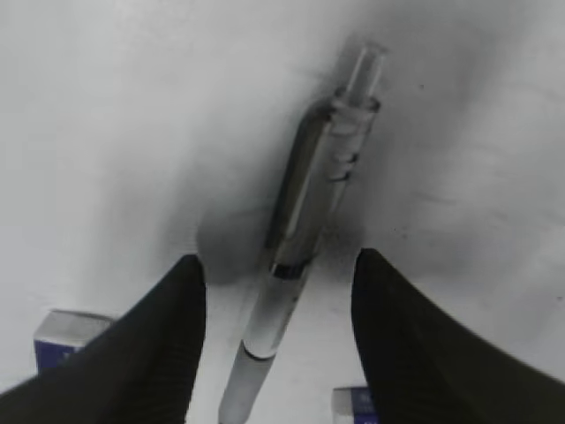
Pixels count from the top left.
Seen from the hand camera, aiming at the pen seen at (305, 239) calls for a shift up.
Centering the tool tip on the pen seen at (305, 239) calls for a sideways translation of 0.007 metres right.
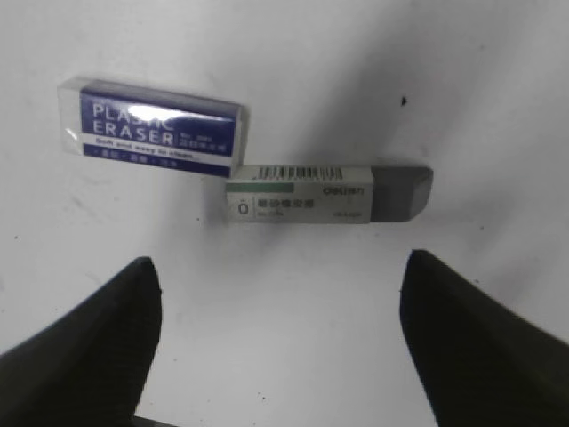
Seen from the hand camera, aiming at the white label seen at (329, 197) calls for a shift up.
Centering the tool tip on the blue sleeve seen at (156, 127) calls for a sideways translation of 0.036 metres left.
